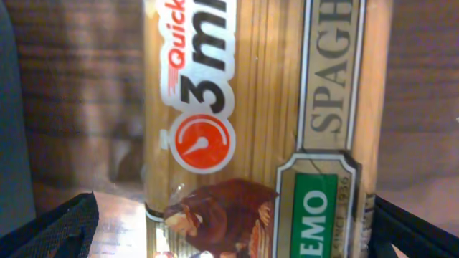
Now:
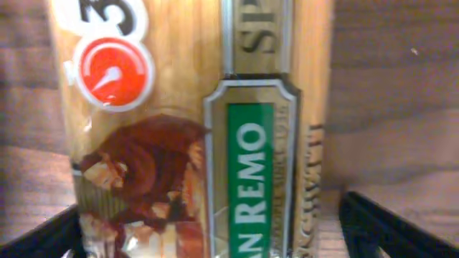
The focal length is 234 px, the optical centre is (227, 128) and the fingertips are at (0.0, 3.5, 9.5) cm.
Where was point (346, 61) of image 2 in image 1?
[392, 127]
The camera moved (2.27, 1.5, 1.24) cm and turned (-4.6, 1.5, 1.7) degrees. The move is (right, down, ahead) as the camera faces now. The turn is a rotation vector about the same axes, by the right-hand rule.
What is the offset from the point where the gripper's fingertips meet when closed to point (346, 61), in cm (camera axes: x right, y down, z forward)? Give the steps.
In image 1: (392, 127)
Lens distortion: small
Without the rotation = (392, 127) rotated by (4.6, -1.5, -1.7) degrees = (383, 104)
Shift in y = 104 - 61 = 43 px
Pixels from centre = 104 - 128 = -24 px
Depth = (focal length * move down - pixels from centre * move ahead) / shift = (234 * 1.5 - (-24) * 1.24) / 43 = (351 - (-29.76)) / 43 = 380.76 / 43 = 8.9 cm
Right of the camera = (x - centre x) * depth / focal length = (346 - 227) * 8.9 / 234 = 4.5 cm
Down from the camera = (y - centre y) * depth / focal length = (61 - 128) * 8.9 / 234 = -2.5 cm
From the fingertips = (right, down, depth) - fingertips = (4.5, -2.5, 8.9) - (0.0, 3.5, 9.5) = (4.5, -6.0, -0.6) cm
If I closed now, would that point be between the fingertips? no
